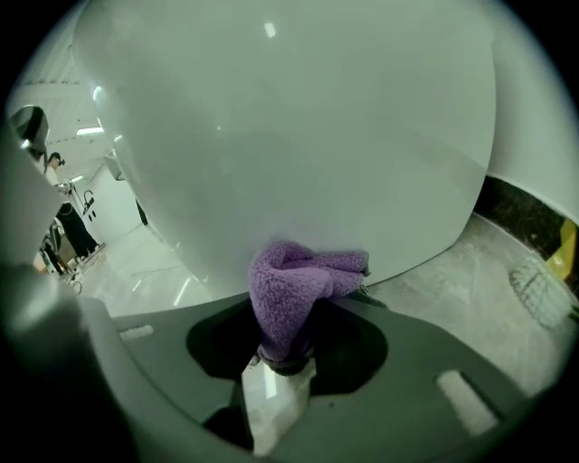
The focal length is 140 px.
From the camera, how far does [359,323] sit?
5.1 cm

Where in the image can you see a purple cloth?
(294, 284)

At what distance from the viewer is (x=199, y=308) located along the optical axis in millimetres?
56

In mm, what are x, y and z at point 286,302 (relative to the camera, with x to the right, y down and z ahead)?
(-2, 37, 63)

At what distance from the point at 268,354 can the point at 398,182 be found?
0.160m

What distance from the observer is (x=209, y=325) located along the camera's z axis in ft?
0.153

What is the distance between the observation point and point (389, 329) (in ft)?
0.137

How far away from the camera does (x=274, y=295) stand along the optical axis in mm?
63

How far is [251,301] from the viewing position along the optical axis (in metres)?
0.070

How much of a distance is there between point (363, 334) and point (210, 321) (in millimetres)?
69

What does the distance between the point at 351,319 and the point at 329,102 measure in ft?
0.403

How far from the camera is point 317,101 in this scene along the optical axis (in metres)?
0.066

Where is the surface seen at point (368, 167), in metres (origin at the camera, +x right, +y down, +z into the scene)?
(0.055, -0.042, 0.083)

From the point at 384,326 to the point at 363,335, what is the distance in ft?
0.036

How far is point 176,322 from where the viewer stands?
0.042 meters
